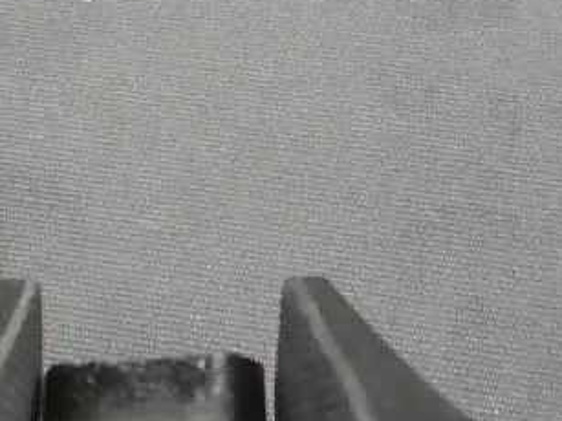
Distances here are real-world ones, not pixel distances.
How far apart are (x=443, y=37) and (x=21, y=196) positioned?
19.1 cm

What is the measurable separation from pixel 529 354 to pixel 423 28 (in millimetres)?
139

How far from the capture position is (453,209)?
14.60 inches

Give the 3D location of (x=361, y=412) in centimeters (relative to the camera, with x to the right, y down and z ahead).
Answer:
(0.7, 1.8, 8.7)

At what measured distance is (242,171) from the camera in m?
0.367

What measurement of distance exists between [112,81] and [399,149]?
0.398ft

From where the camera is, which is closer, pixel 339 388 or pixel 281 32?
pixel 339 388

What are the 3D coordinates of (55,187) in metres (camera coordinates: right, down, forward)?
(-0.090, -0.009, 0.357)

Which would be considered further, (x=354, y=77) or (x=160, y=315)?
(x=354, y=77)

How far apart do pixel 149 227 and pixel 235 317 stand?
48mm

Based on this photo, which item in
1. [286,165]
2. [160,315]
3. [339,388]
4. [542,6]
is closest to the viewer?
[339,388]

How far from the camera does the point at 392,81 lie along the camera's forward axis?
1.272ft

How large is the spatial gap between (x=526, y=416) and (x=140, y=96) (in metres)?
0.188

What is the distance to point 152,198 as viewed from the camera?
0.360 meters

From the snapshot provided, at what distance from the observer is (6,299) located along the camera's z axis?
11.1cm

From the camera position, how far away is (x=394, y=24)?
397 millimetres

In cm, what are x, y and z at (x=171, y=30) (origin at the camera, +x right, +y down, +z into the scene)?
(-4.7, -7.8, 38.6)

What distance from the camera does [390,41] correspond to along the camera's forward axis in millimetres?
394

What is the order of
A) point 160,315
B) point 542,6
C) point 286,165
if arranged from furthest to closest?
point 542,6, point 286,165, point 160,315

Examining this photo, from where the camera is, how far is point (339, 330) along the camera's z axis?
0.341 feet

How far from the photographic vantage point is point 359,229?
364 millimetres

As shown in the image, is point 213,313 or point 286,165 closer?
point 213,313

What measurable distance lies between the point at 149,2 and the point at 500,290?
7.29 inches
